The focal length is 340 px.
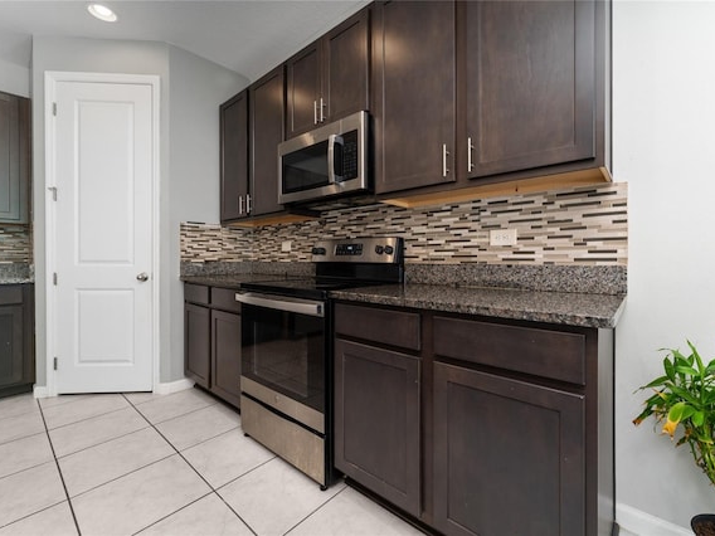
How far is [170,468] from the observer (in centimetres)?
175

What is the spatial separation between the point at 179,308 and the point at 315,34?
2342 millimetres

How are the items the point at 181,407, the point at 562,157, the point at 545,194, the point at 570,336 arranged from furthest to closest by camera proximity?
the point at 181,407 → the point at 545,194 → the point at 562,157 → the point at 570,336

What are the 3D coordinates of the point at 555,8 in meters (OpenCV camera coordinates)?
(0.69, -0.91, 1.18)

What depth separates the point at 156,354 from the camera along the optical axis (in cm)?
272

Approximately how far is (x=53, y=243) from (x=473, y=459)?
3.15 metres

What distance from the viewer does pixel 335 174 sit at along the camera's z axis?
6.00 ft

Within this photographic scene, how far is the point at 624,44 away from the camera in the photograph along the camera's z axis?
4.31 ft

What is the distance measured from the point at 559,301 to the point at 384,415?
78cm

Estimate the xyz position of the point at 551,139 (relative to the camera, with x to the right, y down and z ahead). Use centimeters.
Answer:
(69, -46, 121)

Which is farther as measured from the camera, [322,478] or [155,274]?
[155,274]

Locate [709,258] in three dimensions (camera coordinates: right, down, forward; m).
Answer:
(1.24, -0.03, 1.18)

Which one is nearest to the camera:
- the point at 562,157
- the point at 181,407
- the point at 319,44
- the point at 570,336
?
the point at 570,336

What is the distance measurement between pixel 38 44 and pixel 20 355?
2361 mm

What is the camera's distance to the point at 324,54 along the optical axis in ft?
6.45

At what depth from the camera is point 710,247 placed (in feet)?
3.86

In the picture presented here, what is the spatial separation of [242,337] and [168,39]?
7.84ft

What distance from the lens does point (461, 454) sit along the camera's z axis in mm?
1150

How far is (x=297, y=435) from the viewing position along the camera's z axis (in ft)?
5.57

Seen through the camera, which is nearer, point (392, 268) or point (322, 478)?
point (322, 478)

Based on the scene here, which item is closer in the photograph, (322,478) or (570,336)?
(570,336)

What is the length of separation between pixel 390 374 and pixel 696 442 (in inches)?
40.3

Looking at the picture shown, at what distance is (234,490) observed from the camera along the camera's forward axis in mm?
1582
